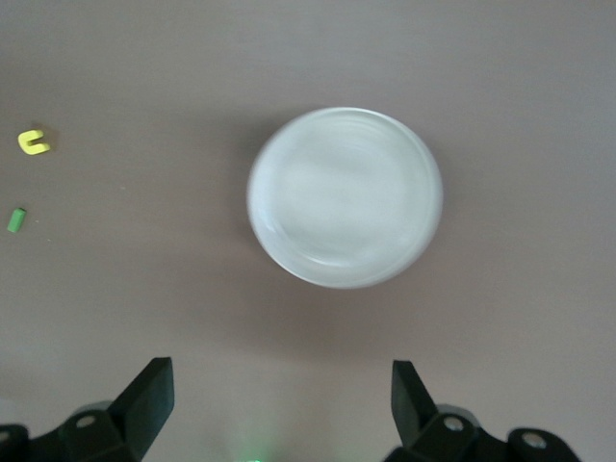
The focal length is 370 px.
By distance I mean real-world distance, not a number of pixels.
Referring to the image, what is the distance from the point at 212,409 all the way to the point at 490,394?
0.390 meters

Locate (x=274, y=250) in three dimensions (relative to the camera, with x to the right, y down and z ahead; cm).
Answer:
(-4.0, 2.0, 41.8)

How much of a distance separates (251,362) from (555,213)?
413 millimetres

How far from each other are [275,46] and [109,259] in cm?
31.3

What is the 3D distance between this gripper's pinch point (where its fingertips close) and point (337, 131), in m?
0.274

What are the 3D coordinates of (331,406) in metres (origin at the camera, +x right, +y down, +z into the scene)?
(0.030, 0.246, 0.524)

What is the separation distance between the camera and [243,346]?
1.613ft

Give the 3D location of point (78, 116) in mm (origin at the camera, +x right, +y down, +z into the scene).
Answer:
(-244, -122, 388)

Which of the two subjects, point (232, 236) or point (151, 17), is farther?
point (232, 236)

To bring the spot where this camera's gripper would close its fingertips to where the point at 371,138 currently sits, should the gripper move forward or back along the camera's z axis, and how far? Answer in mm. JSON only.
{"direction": "forward", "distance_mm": 218}

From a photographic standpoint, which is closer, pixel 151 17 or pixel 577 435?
pixel 151 17

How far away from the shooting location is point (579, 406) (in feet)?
1.669

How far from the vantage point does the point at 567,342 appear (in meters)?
0.473

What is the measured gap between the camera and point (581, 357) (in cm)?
48.1

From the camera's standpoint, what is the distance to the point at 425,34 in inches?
13.80

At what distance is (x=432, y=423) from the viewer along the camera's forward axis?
0.347 ft

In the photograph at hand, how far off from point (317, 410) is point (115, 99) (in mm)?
467

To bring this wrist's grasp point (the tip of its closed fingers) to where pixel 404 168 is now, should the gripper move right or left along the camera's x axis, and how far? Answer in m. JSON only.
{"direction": "right", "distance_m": 0.110}

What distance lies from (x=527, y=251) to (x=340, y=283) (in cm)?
22.1

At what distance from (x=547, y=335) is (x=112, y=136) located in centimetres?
56.9

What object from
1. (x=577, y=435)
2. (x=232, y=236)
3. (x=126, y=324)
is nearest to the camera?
(x=232, y=236)

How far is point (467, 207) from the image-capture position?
0.413m

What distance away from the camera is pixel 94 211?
427 mm

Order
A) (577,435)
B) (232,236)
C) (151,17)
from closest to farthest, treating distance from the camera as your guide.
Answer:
(151,17) → (232,236) → (577,435)

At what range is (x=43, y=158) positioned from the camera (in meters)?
0.406

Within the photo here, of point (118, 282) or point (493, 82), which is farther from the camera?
point (118, 282)

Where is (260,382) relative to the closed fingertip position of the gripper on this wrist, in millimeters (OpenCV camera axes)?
(-58, 148, 349)
